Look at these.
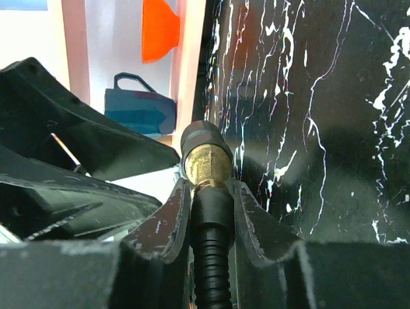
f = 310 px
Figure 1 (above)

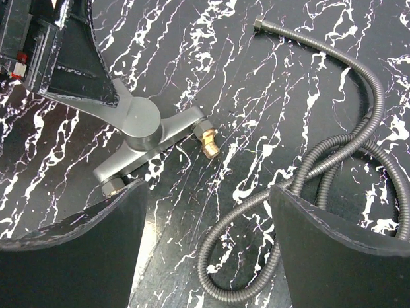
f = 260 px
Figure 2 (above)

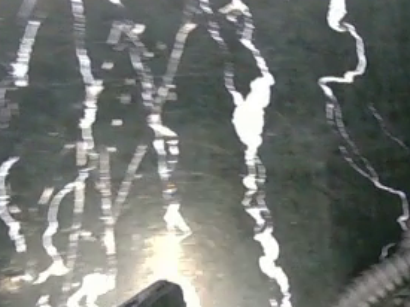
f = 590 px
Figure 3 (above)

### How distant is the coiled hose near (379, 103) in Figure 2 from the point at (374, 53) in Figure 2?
About 12.6 cm apart.

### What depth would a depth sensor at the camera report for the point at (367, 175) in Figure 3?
It's roughly 22.4 cm from the lens.

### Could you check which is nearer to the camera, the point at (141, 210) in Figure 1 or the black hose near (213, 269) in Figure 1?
The black hose near (213, 269) in Figure 1 is the nearer one.

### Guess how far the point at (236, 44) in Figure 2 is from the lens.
The depth is 44.7 cm.

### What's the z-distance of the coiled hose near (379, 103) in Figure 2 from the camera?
Roughly 34.3 cm.

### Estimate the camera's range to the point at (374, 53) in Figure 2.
41.4 cm, roughly.

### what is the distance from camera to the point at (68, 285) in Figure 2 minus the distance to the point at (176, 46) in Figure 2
-38.4 cm.

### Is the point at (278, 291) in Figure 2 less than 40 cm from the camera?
Yep

